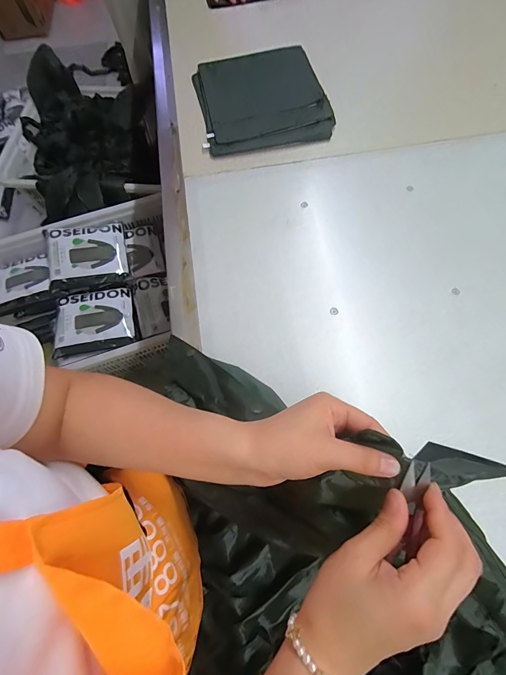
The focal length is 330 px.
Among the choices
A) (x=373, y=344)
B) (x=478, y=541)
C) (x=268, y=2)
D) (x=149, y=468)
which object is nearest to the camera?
(x=149, y=468)

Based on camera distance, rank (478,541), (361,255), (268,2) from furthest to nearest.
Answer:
(268,2) → (361,255) → (478,541)

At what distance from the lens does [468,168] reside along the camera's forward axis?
2.234 ft

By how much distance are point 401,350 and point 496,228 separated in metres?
0.324

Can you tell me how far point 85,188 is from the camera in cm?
123.1

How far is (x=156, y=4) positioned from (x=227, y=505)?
1292mm

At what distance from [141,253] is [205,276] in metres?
0.724

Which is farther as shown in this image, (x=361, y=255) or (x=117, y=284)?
(x=117, y=284)

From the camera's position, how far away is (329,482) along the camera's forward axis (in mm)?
258

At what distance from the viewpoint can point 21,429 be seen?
24.5 cm

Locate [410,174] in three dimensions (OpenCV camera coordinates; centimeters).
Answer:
(32.8, -33.9, 68.1)

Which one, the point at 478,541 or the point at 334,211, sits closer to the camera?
the point at 478,541

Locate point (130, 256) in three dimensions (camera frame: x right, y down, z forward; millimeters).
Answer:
(-458, -302, 1225)

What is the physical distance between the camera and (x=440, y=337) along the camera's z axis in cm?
55.1

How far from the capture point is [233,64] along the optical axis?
848 millimetres

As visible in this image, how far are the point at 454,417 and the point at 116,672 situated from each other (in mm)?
497

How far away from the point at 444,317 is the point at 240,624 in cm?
53.8

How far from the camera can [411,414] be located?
503mm

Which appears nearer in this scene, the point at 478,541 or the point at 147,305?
the point at 478,541

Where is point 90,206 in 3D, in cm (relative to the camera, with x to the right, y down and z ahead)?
(-60.7, -48.8, 122.4)

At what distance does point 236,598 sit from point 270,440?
11.56 inches

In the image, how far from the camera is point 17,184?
127.0cm

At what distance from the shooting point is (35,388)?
0.253 metres
